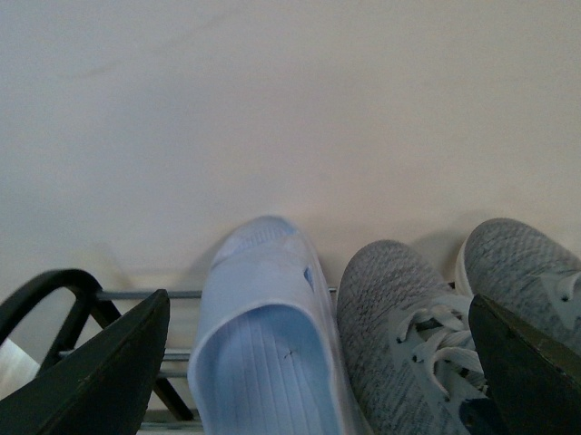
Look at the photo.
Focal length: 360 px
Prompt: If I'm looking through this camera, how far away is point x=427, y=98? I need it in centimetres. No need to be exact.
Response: The camera is separated from point x=427, y=98 by 24 centimetres.

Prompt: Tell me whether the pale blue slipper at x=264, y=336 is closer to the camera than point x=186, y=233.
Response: yes

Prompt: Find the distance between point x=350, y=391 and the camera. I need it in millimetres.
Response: The range from the camera to point x=350, y=391 is 212 millimetres.

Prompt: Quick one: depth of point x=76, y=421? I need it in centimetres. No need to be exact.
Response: Seen from the camera, point x=76, y=421 lies at a depth of 6 centimetres.

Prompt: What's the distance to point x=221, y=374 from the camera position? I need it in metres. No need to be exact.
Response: In this image, the depth of point x=221, y=374 is roughly 0.24 metres.

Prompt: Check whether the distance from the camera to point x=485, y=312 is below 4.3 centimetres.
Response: no

